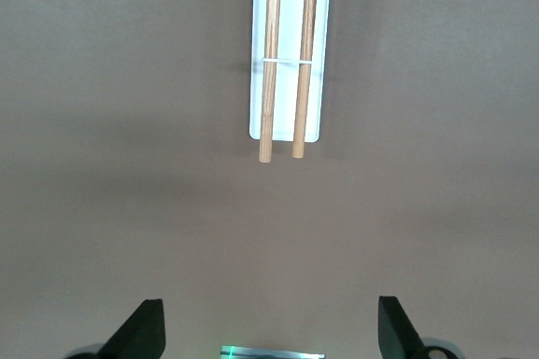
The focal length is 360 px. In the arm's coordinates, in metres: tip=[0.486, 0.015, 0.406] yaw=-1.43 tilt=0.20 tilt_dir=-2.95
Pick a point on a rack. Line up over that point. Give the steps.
Rack: at (286, 50)
Going straight down, the gripper lands at: (286, 134)
Offset right in the image: about 0.002 m
Offset up in the image: about 0.121 m
Image right, in the arm's axes = (cos(yaw), sin(yaw)) = (cos(-1.43), sin(-1.43)) = (0.140, -0.990)
Image up, in the arm's axes = (-sin(yaw), cos(yaw)) = (0.990, 0.140)
Move = offset right * image right + offset up * image up = 0.002 * (0.140, -0.990) + 0.121 * (0.990, 0.140) = (0.120, 0.015) m
Goal = tip + move = (0.486, 0.015) + (0.120, 0.015) = (0.606, 0.030) m
Distance to move = sqrt(0.120^2 + 0.015^2) = 0.121 m
Lined up before the move (within 0.02 m)? 0.121 >= 0.02, so no
